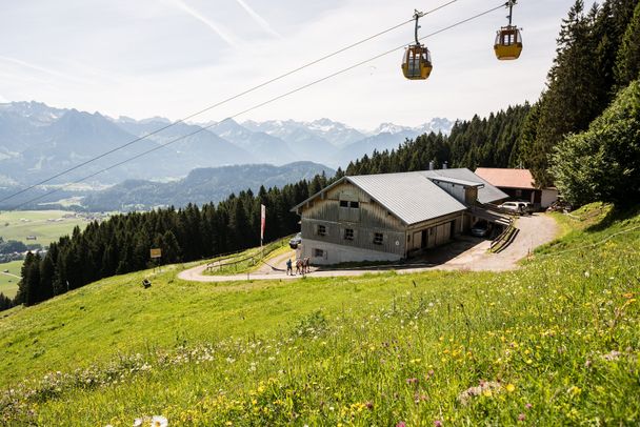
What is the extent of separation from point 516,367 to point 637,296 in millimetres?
3392

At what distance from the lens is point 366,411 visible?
4.04 metres

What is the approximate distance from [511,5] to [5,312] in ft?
299

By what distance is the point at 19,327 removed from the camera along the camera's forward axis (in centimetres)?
3450

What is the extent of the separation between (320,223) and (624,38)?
132 ft

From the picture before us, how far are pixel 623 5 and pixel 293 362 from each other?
66.5 metres

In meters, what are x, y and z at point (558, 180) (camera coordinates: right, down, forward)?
(20.41, -2.84, 33.47)

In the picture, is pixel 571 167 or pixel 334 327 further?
pixel 571 167

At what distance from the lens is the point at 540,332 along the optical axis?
16.2 feet

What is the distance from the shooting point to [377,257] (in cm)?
4109

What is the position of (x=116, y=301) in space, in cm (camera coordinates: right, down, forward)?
(-1927, 832, 3700)

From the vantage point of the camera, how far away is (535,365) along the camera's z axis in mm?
4105

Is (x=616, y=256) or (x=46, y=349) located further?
(x=46, y=349)

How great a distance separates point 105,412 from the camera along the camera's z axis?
6754mm

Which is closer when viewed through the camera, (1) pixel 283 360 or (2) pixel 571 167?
(1) pixel 283 360

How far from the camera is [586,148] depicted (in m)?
29.7

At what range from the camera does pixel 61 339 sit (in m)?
28.0

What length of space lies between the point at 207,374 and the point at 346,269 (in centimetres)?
3140

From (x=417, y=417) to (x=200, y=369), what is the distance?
6.62 metres

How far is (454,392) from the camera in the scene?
3924 millimetres

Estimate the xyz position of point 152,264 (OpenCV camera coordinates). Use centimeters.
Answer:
(-3298, 1003, 7681)

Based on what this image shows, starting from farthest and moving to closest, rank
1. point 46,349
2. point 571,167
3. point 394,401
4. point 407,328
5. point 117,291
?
point 117,291 → point 571,167 → point 46,349 → point 407,328 → point 394,401

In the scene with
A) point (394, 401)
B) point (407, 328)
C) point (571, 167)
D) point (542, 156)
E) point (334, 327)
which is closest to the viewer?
point (394, 401)
